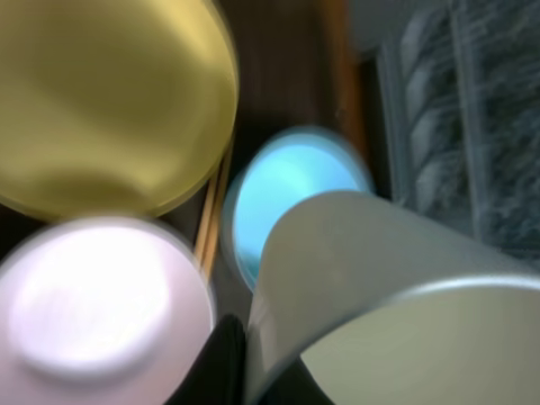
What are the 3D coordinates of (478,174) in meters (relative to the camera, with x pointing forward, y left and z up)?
(0.278, -0.153, 0.020)

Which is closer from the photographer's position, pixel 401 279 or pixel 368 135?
pixel 401 279

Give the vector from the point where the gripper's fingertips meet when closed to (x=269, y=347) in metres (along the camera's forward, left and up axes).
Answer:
(-0.024, -0.008, 0.006)

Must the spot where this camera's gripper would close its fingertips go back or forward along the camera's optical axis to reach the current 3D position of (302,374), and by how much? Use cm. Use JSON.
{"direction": "back", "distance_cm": 3.2}

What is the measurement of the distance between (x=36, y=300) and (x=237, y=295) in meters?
0.133

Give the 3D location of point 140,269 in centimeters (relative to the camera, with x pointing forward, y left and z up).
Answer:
(23.4, 8.5, -4.4)

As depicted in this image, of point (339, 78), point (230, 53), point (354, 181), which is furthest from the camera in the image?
point (339, 78)

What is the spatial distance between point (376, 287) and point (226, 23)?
0.269 metres

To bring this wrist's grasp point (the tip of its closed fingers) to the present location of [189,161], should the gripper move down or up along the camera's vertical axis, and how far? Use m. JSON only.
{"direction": "up", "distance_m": 0.063}

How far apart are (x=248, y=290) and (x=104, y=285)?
0.105m

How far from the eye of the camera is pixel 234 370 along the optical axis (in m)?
0.064

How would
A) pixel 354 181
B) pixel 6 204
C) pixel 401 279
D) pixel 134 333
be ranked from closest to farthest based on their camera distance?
1. pixel 401 279
2. pixel 6 204
3. pixel 134 333
4. pixel 354 181

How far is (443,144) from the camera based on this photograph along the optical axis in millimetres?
296

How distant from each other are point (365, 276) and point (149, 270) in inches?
7.81

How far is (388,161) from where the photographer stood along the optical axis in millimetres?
339

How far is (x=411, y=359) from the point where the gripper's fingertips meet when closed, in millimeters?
51

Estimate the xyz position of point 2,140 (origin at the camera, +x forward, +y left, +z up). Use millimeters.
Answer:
(197, 153, 36)

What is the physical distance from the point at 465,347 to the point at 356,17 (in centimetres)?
33.2

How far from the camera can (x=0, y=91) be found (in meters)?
0.198

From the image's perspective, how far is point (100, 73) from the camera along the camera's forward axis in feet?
0.747

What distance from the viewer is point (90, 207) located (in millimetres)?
215

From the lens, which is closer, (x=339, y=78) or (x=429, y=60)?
(x=429, y=60)

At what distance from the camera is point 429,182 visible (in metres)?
0.309

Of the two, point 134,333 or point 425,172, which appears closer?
point 134,333

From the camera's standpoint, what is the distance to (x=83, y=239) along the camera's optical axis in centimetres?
21.1

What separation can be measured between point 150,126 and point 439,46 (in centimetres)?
22.8

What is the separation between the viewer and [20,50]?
204 millimetres
